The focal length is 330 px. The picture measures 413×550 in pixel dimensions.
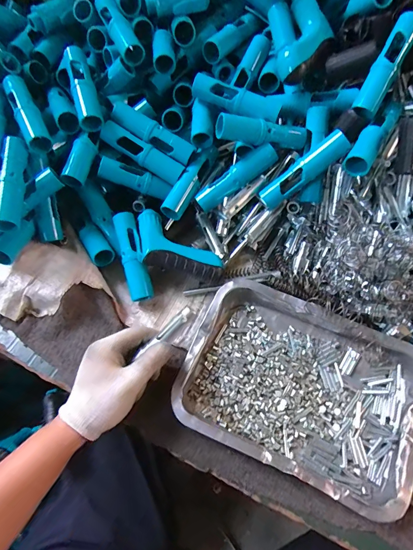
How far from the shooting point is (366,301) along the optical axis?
16.36 inches

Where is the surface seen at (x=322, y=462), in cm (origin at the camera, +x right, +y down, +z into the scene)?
(12.1, 19.7, 34.9)

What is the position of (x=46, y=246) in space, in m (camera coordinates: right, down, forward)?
(-0.219, -0.039, 0.456)

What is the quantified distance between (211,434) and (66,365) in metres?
0.198

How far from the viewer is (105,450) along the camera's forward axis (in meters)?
0.506

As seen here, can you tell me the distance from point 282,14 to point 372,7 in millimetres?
113

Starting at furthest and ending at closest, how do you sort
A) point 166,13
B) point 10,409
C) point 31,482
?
point 10,409 → point 166,13 → point 31,482

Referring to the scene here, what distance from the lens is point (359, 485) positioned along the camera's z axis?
33.9cm

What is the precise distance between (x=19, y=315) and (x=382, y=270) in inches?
18.49

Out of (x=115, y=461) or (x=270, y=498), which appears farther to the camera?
(x=115, y=461)

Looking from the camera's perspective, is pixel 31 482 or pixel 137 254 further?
pixel 137 254

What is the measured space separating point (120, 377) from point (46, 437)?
8.8 cm

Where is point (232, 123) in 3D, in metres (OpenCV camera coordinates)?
(0.032, -0.188, 0.410)

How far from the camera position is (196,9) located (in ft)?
1.529

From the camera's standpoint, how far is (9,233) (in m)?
0.426

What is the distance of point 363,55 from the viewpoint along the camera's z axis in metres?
0.416

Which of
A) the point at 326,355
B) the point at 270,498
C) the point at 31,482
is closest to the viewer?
the point at 31,482

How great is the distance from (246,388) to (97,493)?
0.977 feet

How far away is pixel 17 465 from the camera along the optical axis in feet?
1.022

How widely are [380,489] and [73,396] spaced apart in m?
0.325

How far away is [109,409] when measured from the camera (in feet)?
1.072

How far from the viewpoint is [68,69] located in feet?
1.458
